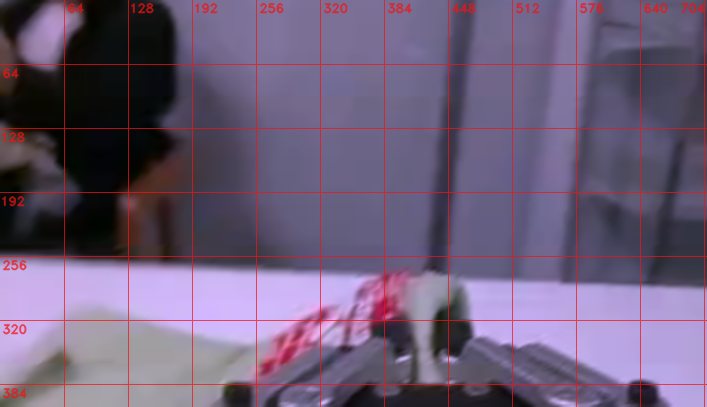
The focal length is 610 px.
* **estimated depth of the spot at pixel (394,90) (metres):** 1.85
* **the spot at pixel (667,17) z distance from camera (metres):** 1.22
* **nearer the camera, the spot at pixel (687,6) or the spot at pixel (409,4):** spot at pixel (687,6)
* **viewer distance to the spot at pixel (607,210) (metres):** 1.45
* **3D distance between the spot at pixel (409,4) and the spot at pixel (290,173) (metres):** 0.62
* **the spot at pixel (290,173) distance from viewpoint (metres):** 1.89
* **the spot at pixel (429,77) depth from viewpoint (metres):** 1.84
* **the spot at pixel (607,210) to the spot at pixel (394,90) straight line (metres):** 0.73
